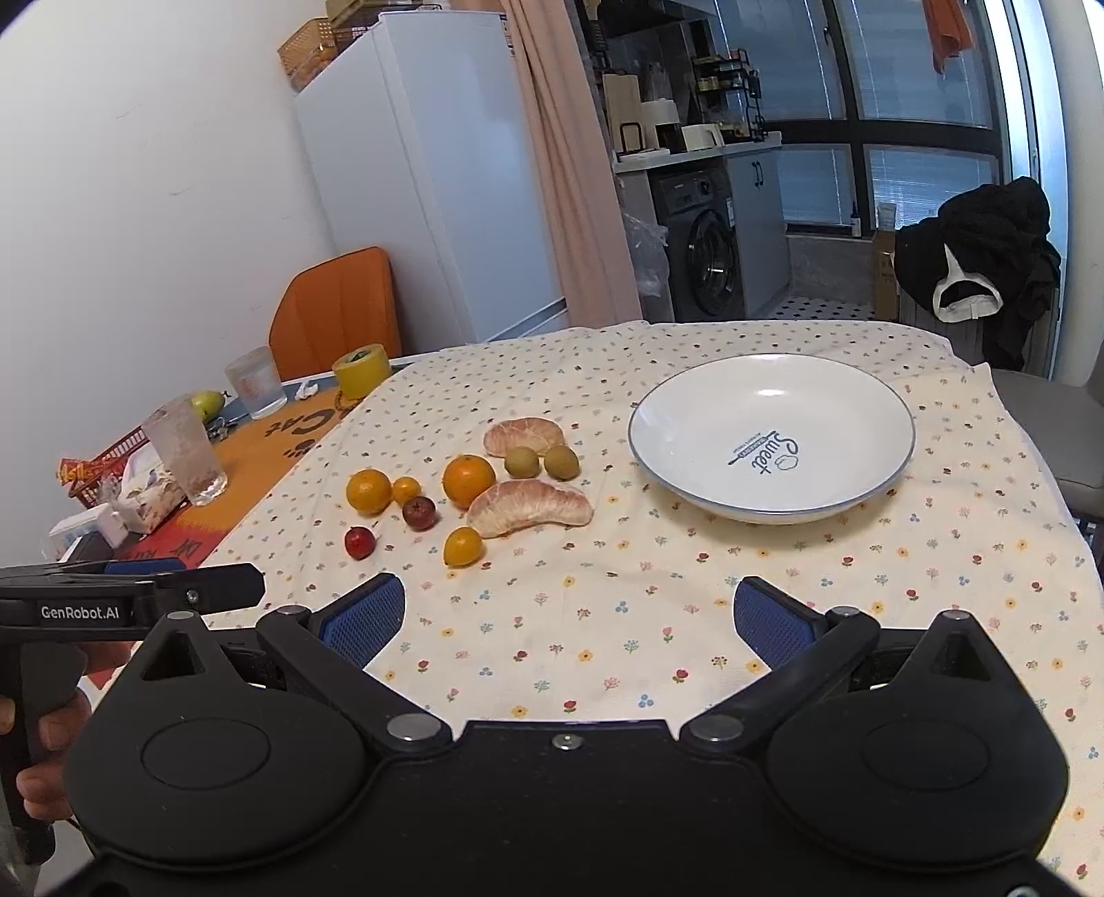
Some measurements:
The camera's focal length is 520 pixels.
**Question:** what depth is the yellow tape roll at
Measure in mm. A rough figure will do. Return JSON.
**Answer:** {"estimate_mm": 655}

**Question:** How wide does the hand have to open to take the small orange seen at (469, 475), in mm? A rough figure will do. Return JSON.
**Answer:** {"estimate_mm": 40}

**Question:** Range to the white plate, in mm? A rough figure will do. Return JSON.
**Answer:** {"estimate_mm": 379}

